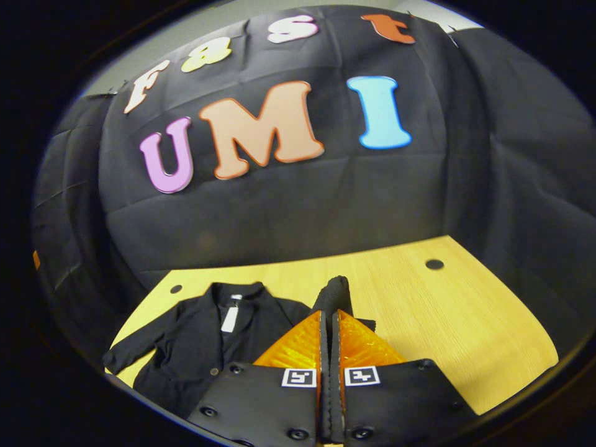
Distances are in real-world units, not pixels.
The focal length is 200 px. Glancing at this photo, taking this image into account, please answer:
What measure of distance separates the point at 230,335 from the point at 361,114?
2.423 ft

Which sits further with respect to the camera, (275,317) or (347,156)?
(347,156)

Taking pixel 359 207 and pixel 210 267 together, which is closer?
pixel 359 207

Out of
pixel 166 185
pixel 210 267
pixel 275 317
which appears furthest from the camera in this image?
pixel 210 267

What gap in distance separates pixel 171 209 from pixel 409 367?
0.85 metres

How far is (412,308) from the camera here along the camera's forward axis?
32.1cm

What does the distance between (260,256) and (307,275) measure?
255 millimetres

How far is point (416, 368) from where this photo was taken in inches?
2.02

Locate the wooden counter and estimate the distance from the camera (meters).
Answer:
[459,323], 0.243 meters

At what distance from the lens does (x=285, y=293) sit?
47.9 centimetres

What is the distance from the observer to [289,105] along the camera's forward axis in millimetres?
516

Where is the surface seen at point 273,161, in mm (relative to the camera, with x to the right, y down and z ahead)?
(-77, -214, 597)

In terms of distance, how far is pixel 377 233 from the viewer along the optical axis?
65.1 cm

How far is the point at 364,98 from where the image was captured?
479 millimetres

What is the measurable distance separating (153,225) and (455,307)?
1047 mm

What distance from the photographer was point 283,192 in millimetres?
633

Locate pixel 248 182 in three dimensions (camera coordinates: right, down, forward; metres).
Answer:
(-0.160, -0.149, 0.631)

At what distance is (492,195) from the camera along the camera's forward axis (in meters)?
0.52
